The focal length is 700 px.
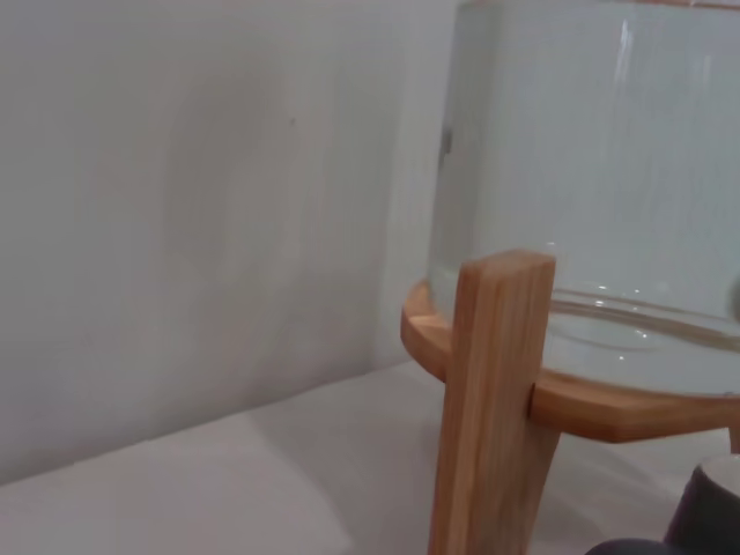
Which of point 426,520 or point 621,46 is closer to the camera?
point 621,46

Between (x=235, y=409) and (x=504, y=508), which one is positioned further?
(x=235, y=409)

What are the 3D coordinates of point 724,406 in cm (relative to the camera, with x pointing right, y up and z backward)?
(11.3, -3.9, -22.3)

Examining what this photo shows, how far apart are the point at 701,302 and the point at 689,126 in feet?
0.190

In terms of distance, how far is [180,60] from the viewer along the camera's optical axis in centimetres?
33.9

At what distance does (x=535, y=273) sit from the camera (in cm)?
20.5

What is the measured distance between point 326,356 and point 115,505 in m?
0.177

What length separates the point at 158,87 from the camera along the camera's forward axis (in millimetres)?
335

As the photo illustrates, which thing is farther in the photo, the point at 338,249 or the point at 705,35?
the point at 338,249

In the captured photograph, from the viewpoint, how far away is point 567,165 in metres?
0.230

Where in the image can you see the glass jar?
(601, 174)

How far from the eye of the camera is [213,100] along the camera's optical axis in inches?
14.02

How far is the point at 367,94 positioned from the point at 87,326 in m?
0.209

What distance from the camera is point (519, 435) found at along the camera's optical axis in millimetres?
222

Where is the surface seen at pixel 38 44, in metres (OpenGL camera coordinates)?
(-0.134, 0.098, -0.295)

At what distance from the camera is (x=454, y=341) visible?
7.95 inches

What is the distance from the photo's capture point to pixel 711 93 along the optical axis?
8.05 inches

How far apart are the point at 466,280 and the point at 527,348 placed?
0.033 meters
